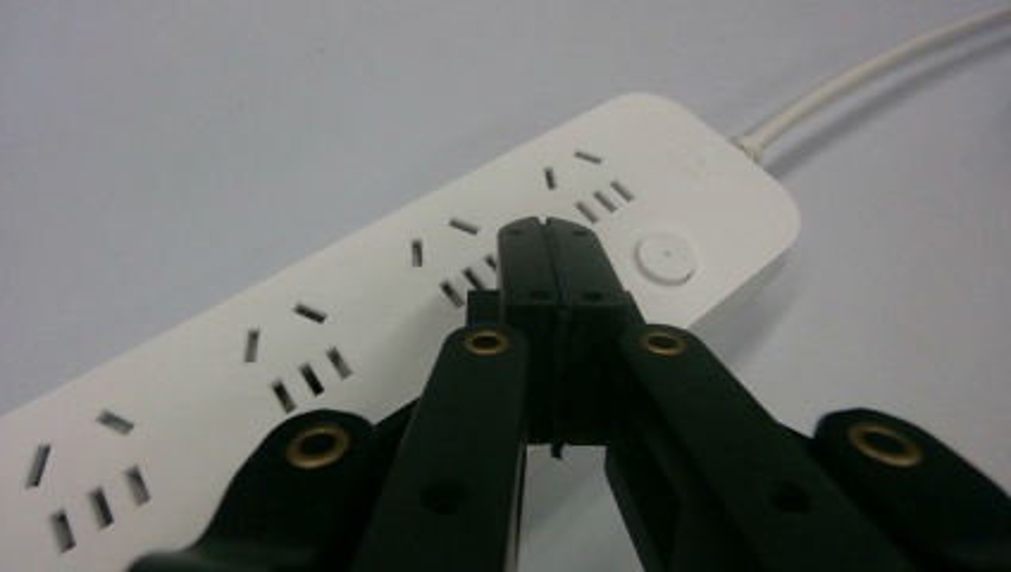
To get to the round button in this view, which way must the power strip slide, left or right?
right

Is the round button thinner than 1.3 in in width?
yes

